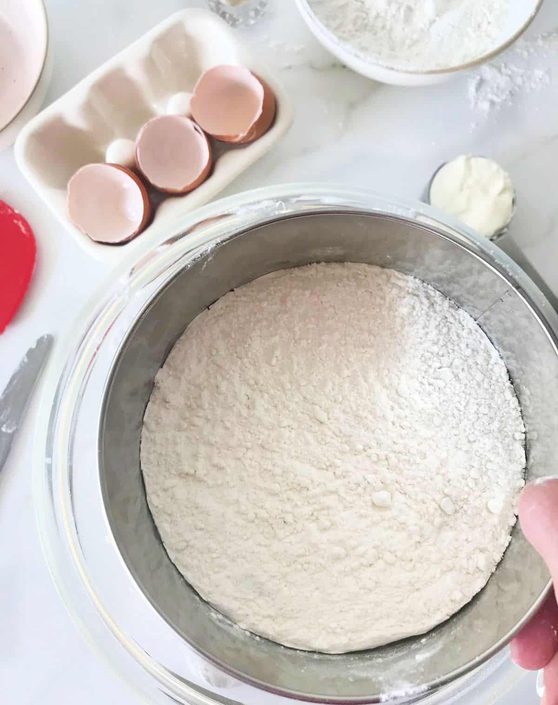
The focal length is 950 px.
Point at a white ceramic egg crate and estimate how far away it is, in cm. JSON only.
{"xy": [129, 111], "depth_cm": 53.9}
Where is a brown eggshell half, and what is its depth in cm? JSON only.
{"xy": [233, 104], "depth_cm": 51.2}
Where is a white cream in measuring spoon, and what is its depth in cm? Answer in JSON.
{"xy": [474, 193], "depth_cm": 51.6}
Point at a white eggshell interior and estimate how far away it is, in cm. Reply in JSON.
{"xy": [105, 203], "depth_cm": 51.2}
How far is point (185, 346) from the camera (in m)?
0.501
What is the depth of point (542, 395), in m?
0.483
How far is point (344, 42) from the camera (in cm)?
50.3
